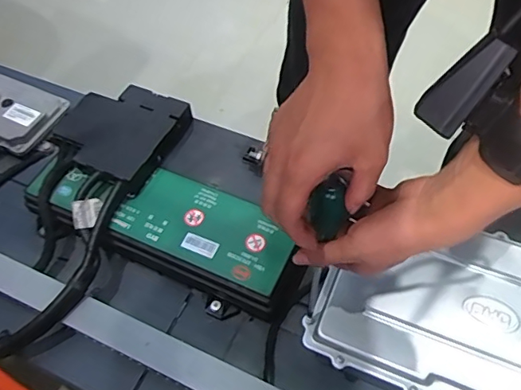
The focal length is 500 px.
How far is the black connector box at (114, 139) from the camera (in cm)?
67.1
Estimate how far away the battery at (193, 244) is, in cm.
64.6
